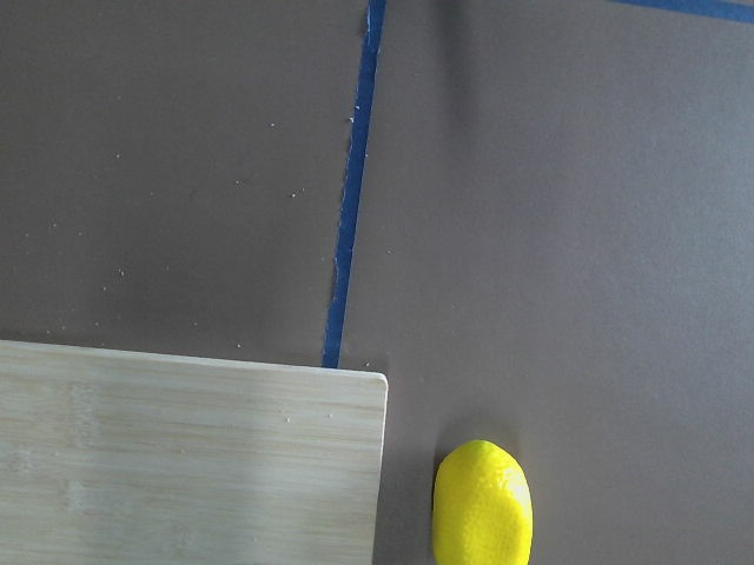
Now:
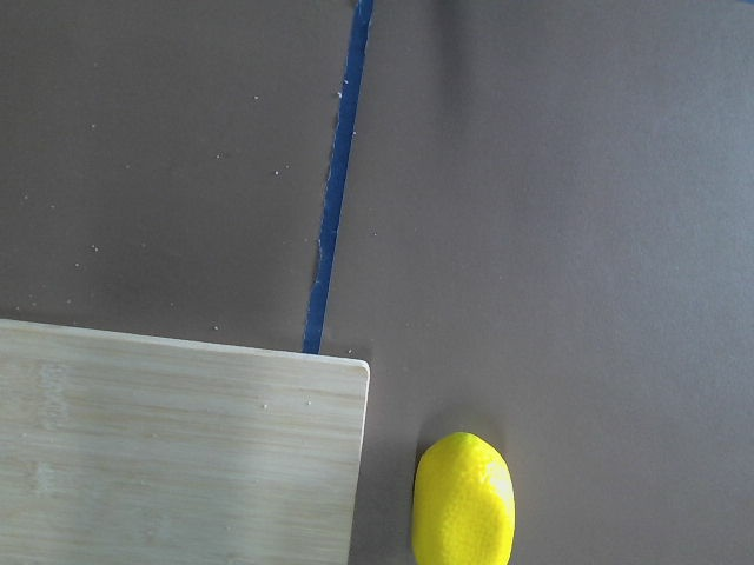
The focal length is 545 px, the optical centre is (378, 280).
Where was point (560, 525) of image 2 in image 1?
[575, 528]
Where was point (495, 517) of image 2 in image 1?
[514, 520]
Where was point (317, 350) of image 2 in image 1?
[336, 364]
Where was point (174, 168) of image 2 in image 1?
[196, 194]
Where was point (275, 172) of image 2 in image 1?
[292, 195]
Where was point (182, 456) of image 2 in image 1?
[208, 470]
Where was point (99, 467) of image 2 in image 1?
[129, 484]
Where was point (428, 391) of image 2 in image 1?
[444, 401]
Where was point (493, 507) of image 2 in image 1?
[511, 511]
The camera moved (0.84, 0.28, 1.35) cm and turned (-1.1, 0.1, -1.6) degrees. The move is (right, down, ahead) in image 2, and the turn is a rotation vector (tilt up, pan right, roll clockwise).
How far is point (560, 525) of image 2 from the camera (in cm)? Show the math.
Same point in image 1: (575, 528)
Lens distortion: small
Without the rotation = (575, 528) rotated by (1.1, -0.1, 1.6) degrees = (565, 521)
Parallax in x = 565 - 560 = 5 px, too small to triangulate
Estimated depth ≈ 32.9 cm
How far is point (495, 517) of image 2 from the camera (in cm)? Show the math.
Same point in image 1: (514, 520)
Lens distortion: small
Without the rotation = (514, 520) rotated by (1.1, -0.1, 1.6) degrees = (505, 511)
Parallax in x = 505 - 495 = 10 px
Pixels from centre = 505 - 378 = 127 px
Depth = (focal length * move right - pixels from centre * move ahead) / parallax = (545 * 0.84 - 127 * 1.35) / 10 = (457.8 - 171.45) / 10 = 286.35 / 10 = 28.6 cm
